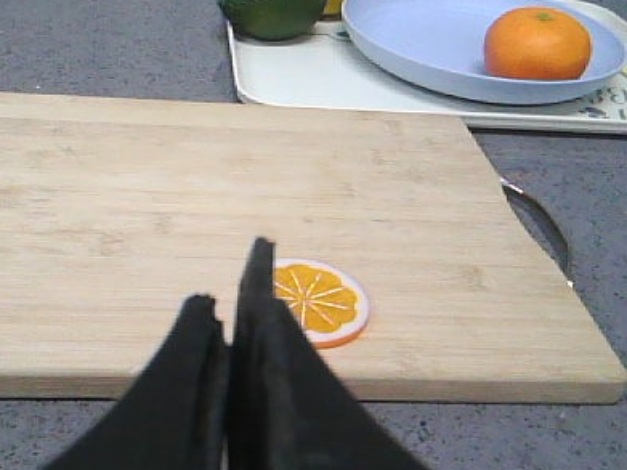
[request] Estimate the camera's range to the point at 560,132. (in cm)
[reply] approx. 57.7 centimeters
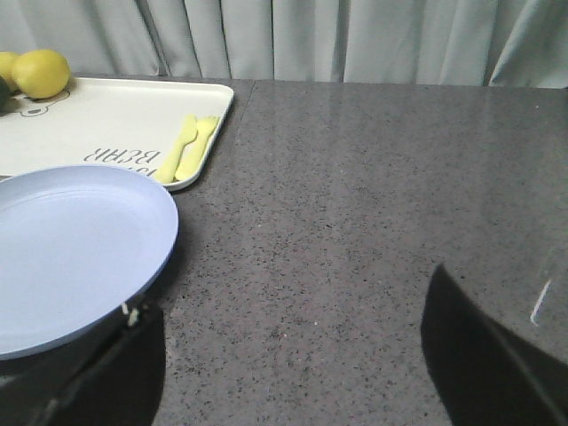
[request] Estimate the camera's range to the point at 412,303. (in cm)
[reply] approx. 35.1 centimeters
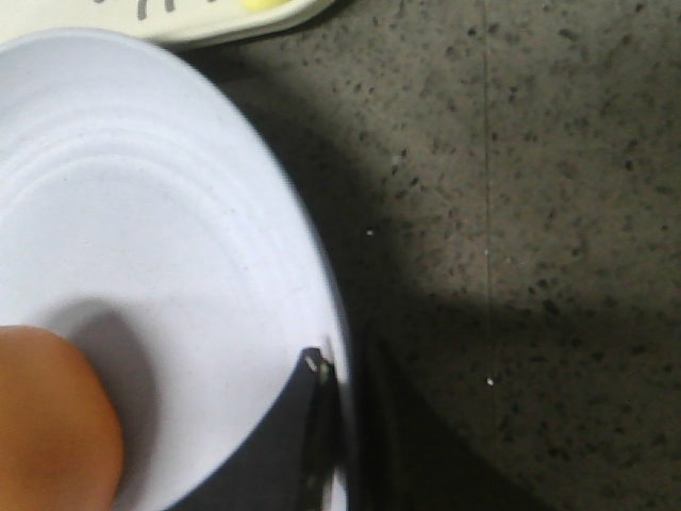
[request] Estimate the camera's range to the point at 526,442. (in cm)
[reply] approx. 11.9 centimeters
